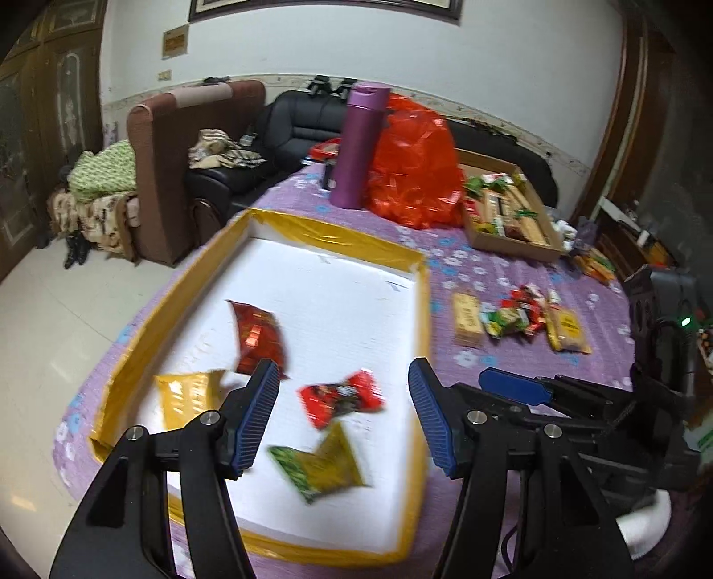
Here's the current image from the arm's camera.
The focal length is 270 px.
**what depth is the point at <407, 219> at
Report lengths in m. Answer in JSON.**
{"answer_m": 0.435}

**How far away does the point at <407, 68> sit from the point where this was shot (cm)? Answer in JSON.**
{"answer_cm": 121.5}

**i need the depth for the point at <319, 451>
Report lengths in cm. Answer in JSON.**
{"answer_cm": 15.7}

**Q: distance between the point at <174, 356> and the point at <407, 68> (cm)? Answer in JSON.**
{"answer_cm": 181.3}

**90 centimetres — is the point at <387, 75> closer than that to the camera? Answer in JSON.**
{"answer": false}

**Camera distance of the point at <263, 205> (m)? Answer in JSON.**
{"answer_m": 0.416}

